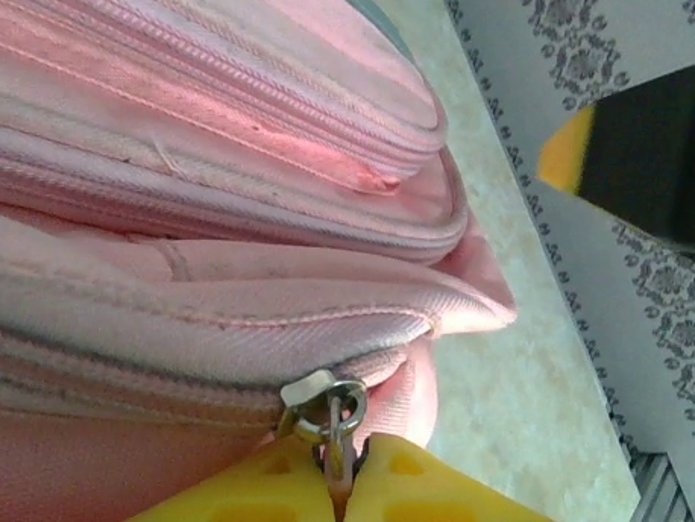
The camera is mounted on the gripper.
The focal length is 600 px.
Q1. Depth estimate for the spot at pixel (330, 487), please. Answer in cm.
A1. 7.5 cm

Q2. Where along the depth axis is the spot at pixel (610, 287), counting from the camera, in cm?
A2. 65.7 cm

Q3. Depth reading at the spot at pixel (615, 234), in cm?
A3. 63.9 cm

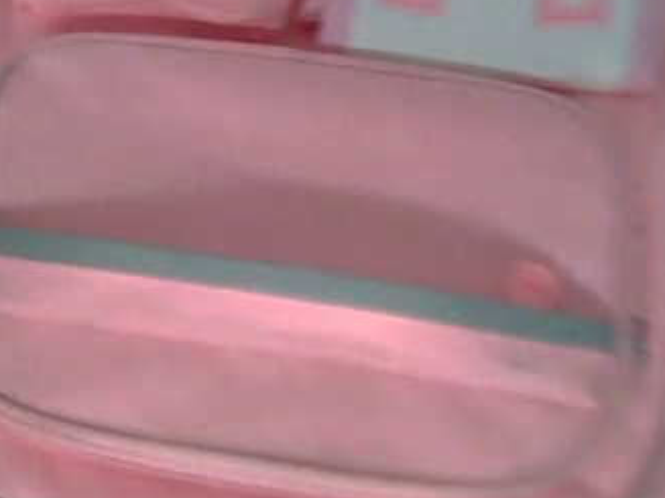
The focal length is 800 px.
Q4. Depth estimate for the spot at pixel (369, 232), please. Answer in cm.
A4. 26.8 cm

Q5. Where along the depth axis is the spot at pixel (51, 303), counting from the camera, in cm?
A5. 24.0 cm

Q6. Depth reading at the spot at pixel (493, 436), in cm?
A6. 23.6 cm

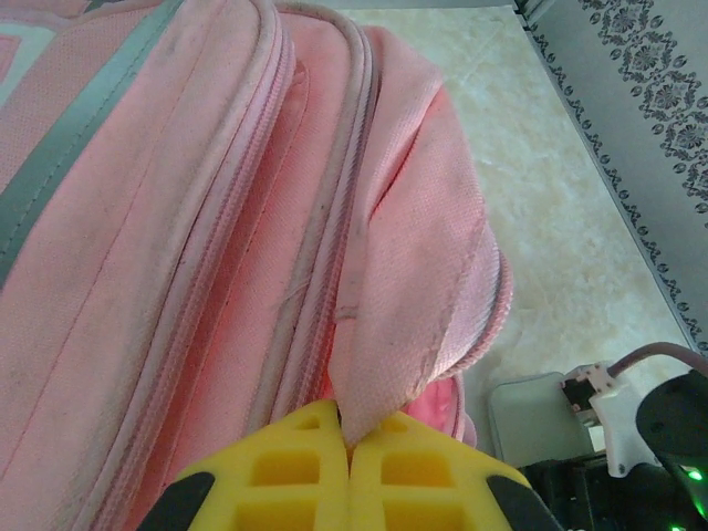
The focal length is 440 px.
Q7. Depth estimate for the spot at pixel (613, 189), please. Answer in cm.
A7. 61.7 cm

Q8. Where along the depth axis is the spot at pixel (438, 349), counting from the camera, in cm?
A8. 7.3 cm

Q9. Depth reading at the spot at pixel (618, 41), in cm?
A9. 58.6 cm

